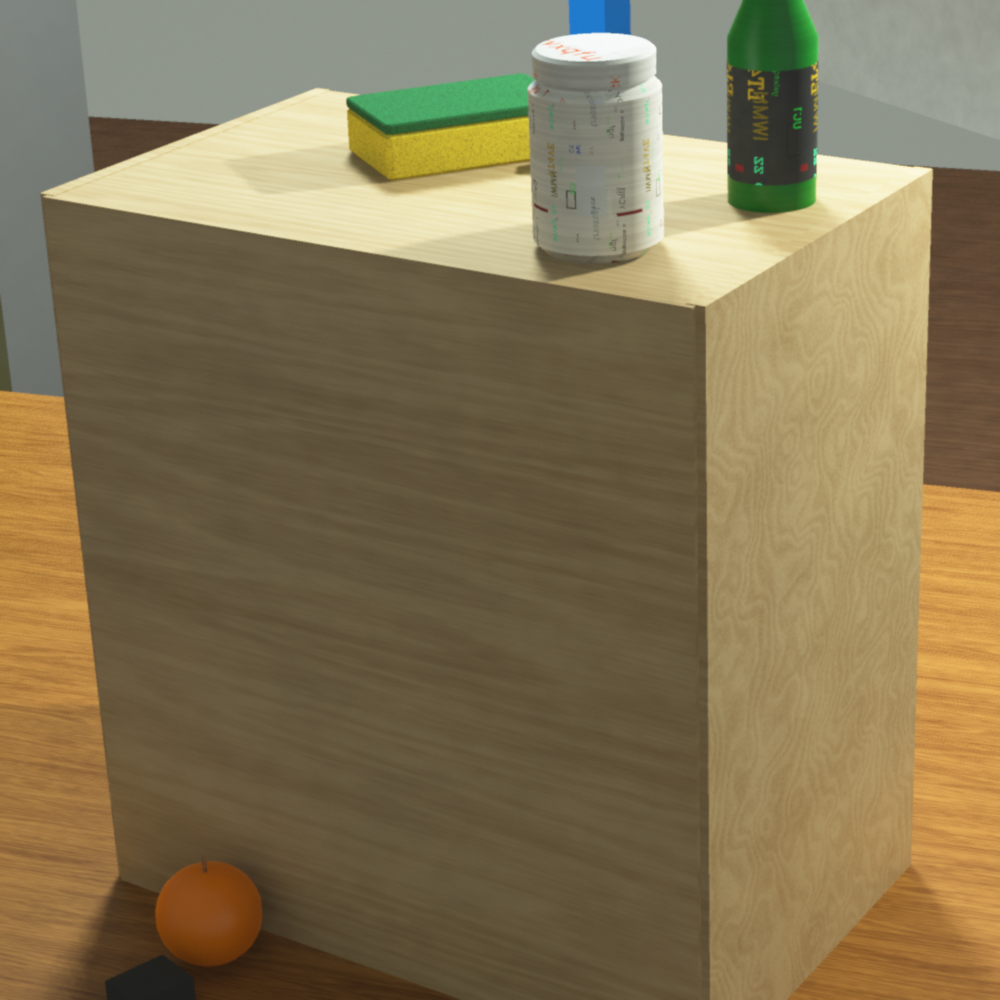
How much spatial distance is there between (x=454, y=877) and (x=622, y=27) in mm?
3468

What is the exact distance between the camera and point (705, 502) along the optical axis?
4.046 ft

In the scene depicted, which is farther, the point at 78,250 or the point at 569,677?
the point at 78,250

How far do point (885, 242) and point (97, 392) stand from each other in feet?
1.48

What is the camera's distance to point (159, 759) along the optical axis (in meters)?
1.52

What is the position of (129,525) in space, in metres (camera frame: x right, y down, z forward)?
(-0.215, 0.015, 1.463)

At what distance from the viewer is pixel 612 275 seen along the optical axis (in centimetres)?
124.1

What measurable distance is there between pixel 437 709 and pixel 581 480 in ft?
0.60

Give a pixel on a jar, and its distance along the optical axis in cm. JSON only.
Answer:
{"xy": [596, 148], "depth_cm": 123.0}

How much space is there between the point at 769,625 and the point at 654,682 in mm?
76

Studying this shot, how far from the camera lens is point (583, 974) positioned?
1389 mm

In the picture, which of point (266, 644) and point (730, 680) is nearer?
point (730, 680)

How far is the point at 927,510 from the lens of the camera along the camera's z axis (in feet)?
6.75

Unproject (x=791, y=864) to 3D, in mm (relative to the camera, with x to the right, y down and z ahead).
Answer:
(163, 203, 1406)

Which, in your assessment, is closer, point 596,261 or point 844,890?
point 596,261

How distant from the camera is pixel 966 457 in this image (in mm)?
4296

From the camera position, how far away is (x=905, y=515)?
4.754 ft

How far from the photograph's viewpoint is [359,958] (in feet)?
4.88
